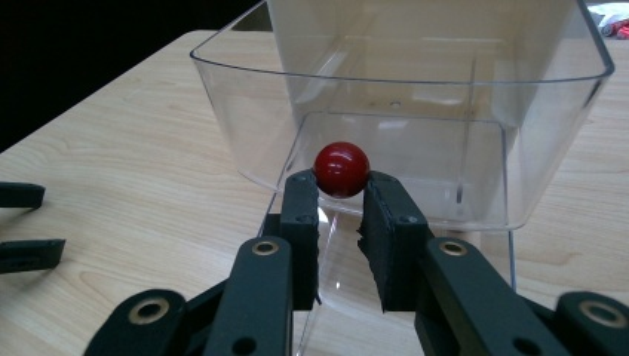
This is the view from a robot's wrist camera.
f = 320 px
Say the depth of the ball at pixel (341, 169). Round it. About 10 cm
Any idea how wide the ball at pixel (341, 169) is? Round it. About 2 cm
